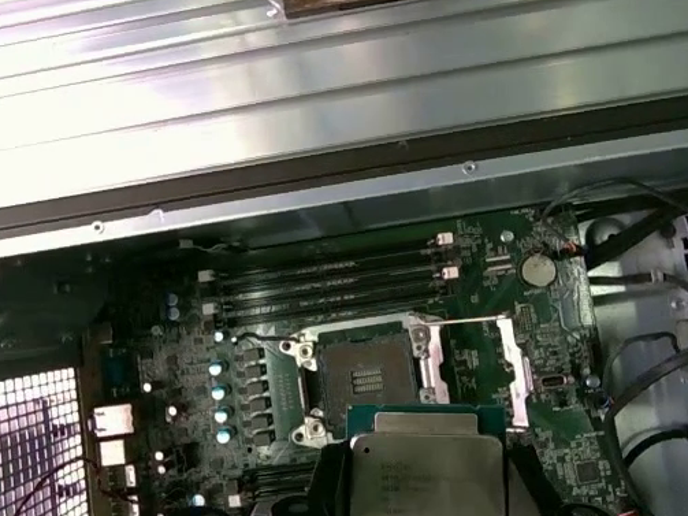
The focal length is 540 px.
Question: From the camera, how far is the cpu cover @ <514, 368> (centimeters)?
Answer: about 28 centimeters

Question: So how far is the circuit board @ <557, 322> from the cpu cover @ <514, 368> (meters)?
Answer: about 0.07 meters

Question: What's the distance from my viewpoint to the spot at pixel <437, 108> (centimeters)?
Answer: about 37 centimeters

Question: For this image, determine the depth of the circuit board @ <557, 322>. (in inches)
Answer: about 13 inches

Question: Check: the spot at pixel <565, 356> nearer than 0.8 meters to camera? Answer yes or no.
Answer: yes

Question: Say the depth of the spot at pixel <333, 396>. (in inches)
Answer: about 13 inches

